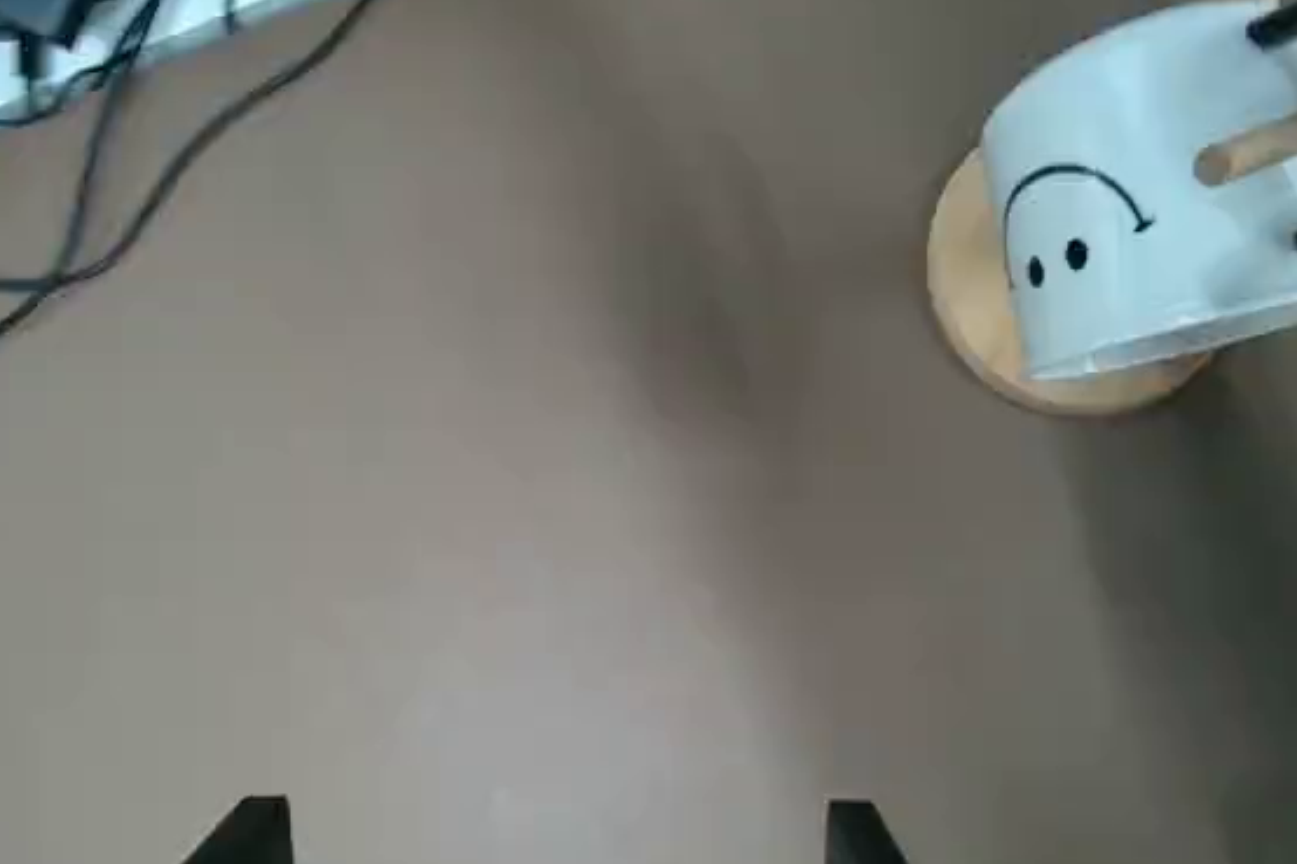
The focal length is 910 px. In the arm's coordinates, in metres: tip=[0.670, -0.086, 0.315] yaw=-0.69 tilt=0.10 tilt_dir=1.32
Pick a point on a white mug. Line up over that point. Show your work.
White mug: at (1164, 218)
Going straight down, the gripper lands at: (633, 593)
Offset right in the picture ~ 0.155 m
Offset up in the picture ~ 0.128 m
Picture right, in the arm's axes = (cos(yaw), sin(yaw)) = (cos(-0.69), sin(-0.69)) = (0.771, -0.637)
Picture up, in the arm's axes = (-sin(yaw), cos(yaw)) = (0.637, 0.771)
Move = offset right * picture right + offset up * picture up = 0.155 * (0.771, -0.637) + 0.128 * (0.637, 0.771) = (0.201, 0.000) m
Goal = tip + move = (0.670, -0.086) + (0.201, 0.000) = (0.871, -0.086) m
Length of the move = sqrt(0.201**2 + 0.000**2) = 0.201 m
Lined up before moving (within 0.02 m)? 0.201 >= 0.02, so no
